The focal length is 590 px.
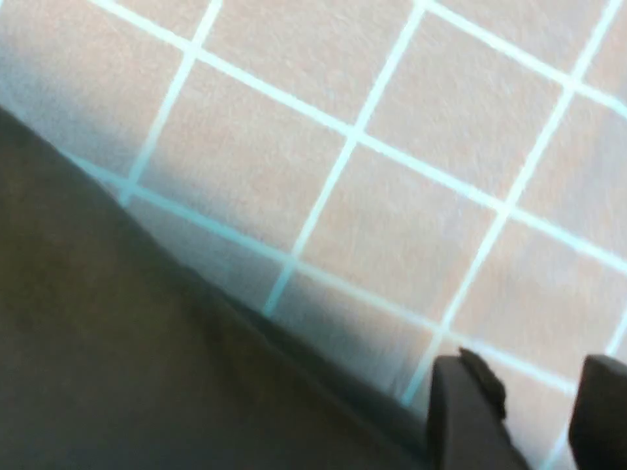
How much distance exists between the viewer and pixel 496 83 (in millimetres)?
156

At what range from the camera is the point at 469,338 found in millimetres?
161

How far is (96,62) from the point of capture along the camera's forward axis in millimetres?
146

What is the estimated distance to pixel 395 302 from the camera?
15.9 cm

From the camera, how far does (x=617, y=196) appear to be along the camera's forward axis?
16.2 cm

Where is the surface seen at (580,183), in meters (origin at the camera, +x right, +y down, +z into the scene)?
(0.072, -0.014, 0.161)

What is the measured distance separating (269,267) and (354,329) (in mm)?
28

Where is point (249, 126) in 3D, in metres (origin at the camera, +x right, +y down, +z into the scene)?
(-0.016, -0.028, 0.151)

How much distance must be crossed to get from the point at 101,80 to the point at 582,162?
126 mm

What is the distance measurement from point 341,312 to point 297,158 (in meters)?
0.042

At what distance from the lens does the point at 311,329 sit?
157 millimetres

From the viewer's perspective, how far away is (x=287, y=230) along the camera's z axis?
15.4cm

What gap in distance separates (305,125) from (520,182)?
0.059 meters

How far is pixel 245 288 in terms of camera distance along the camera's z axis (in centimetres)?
15.5

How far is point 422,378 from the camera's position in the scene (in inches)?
6.35

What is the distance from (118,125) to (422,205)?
80mm

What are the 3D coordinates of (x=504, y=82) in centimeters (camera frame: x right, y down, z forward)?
(5.0, -4.0, 15.6)

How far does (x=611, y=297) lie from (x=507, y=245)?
33mm
